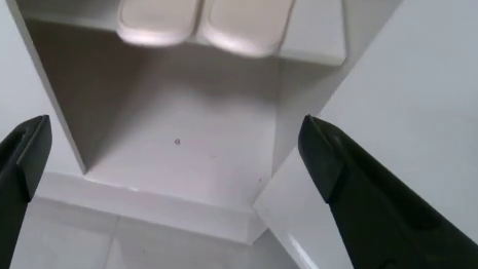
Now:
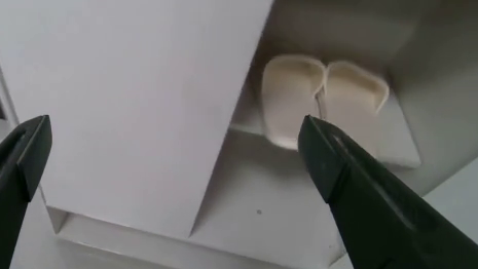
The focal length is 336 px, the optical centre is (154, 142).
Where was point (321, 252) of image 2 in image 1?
[247, 187]
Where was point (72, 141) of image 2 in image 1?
out of view
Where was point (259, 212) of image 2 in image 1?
[177, 144]
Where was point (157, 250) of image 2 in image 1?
[80, 191]
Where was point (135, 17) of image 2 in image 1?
out of view
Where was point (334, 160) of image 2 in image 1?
on the gripper
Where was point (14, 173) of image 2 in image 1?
on the gripper
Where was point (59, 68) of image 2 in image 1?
out of view
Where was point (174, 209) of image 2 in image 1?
hidden
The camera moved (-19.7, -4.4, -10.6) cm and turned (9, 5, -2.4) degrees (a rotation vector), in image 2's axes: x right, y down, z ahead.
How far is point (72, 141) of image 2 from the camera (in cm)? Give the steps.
In image 1: out of view, so can't triangulate
Depth ≈ 43.1 cm
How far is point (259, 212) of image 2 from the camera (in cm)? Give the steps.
In image 1: (177, 144)
Lens distortion: small
Corrected for the turn = (177, 144) rotated by (-9, -5, 2.4) degrees = (146, 198)
Shift in x = 146 − 259 = -113 px
Pixels from centre = 146 − 154 = -8 px
Depth = (focal length × move right − pixels from centre × move ahead) / shift = (336 × (-19.7) − (-8) × (-10.6)) / (-113) = (-6619.2 − 84.8) / (-113) = -6704 / (-113) = 59.3 cm
